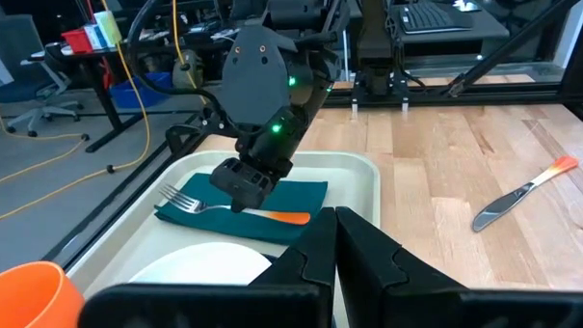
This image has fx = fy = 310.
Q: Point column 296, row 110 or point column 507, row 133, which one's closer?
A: Point column 296, row 110 is closer to the camera.
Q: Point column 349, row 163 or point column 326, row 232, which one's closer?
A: Point column 326, row 232 is closer to the camera.
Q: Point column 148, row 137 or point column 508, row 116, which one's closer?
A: Point column 508, row 116 is closer to the camera.
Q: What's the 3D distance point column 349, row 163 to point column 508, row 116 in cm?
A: Just about 35.4 centimeters.
